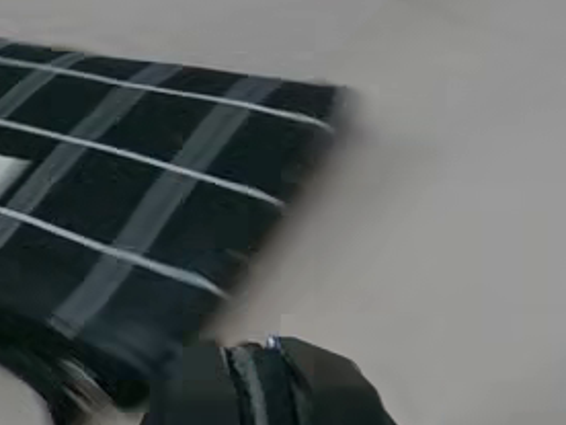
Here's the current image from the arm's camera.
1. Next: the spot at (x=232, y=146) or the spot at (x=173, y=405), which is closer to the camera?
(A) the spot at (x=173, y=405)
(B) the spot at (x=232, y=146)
A
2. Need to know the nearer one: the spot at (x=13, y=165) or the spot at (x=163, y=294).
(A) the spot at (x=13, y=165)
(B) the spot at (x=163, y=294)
B
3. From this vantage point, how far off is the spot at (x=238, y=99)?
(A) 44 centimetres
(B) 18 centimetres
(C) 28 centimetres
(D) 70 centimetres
C
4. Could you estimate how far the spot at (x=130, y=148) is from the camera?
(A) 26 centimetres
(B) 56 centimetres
A
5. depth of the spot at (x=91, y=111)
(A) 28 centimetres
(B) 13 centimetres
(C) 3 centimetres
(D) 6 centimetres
A
